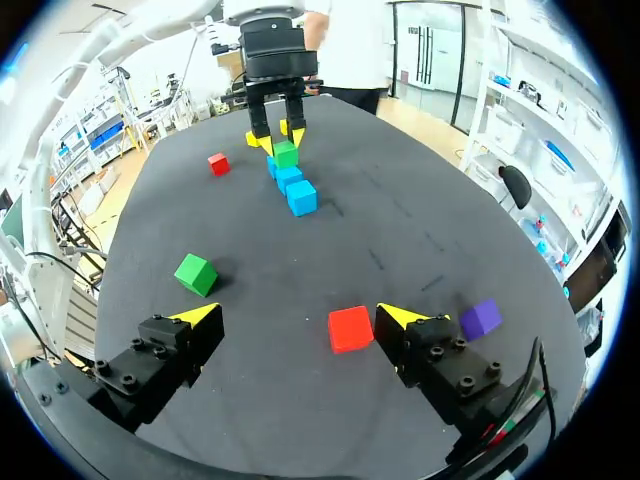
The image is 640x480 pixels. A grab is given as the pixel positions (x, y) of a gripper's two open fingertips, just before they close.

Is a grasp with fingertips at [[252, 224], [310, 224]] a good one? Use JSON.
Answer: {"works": false, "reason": "misses"}

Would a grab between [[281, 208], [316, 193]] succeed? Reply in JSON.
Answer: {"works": true}

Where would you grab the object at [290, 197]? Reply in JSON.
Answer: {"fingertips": [[282, 209], [320, 197]]}

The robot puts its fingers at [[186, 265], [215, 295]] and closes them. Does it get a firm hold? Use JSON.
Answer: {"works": true}

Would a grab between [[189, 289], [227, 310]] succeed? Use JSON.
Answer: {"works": false, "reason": "finger_hits_object"}

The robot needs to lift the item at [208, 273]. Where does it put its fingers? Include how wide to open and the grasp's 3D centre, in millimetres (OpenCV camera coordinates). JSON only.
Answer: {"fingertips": [[174, 283], [223, 288]], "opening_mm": 66, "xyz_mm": [-118, 56, 200]}

